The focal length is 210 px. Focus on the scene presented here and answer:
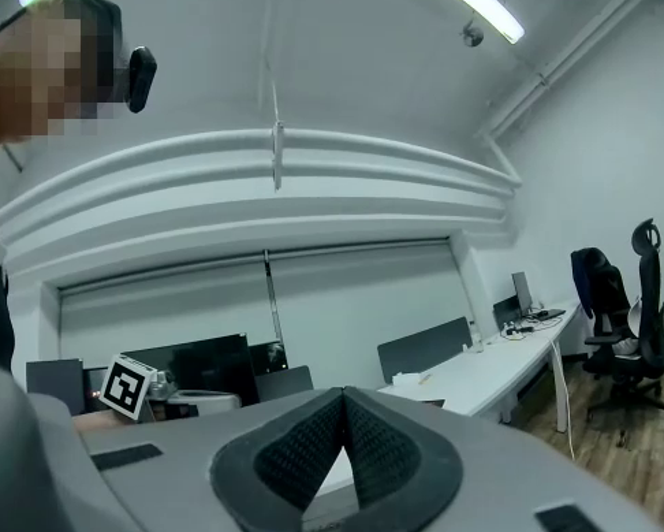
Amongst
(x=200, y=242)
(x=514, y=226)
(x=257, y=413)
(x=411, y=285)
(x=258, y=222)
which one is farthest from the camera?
(x=514, y=226)

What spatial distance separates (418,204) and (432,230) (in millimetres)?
277

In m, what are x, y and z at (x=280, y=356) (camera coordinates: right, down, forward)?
(-0.335, 0.573, 1.234)

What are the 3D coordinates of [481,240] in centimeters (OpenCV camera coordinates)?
(158.9, -30.6, 190.2)

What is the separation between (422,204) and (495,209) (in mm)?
1192

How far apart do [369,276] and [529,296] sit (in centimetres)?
183.1

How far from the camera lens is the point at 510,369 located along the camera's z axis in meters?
0.685

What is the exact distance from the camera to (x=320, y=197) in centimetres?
140.3

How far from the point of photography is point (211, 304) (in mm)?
1253

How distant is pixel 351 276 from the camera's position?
1566mm

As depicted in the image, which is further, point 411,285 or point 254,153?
point 411,285

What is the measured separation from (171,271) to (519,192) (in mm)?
3601

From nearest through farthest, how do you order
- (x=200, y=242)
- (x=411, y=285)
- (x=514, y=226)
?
(x=200, y=242) < (x=411, y=285) < (x=514, y=226)

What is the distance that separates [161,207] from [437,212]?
225.2cm

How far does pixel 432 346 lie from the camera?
1.213 meters

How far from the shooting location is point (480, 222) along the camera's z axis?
2.026 m

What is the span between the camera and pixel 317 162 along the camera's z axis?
1157 mm

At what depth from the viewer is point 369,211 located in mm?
1639

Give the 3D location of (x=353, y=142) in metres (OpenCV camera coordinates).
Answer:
(0.106, -0.663, 1.033)

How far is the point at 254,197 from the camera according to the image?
1274 mm

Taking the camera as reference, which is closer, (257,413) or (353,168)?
(257,413)

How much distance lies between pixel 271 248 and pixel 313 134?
78.3cm

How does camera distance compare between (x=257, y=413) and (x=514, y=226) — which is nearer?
(x=257, y=413)
